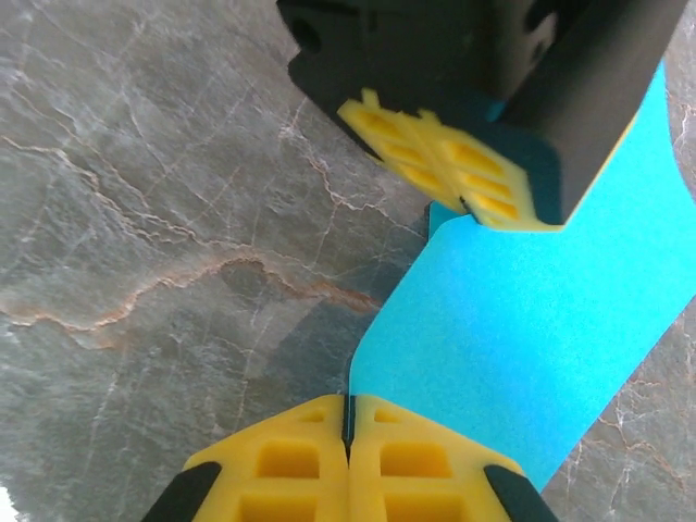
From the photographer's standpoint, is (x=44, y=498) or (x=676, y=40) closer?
(x=44, y=498)

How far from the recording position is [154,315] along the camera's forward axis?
109mm

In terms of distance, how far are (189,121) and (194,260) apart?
0.04 m

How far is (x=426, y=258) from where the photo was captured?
0.441 feet

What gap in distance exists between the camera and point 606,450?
153mm

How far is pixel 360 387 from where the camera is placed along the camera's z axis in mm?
122

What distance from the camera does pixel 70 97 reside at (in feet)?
0.37

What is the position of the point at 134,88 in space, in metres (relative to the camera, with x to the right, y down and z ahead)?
(-0.061, -0.048, 0.119)

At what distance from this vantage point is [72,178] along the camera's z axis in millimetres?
109

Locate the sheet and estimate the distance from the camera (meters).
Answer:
(545, 326), 0.146 meters

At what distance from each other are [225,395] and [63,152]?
0.249 feet

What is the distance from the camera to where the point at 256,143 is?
0.421 ft

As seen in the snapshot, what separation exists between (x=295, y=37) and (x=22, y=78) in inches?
3.36

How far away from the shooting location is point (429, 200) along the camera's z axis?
0.482 feet

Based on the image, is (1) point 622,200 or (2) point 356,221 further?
(1) point 622,200

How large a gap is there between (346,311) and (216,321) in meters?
0.04

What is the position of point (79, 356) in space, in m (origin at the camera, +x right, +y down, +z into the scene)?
(-0.066, 0.024, 0.102)

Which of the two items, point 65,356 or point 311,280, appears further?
point 311,280
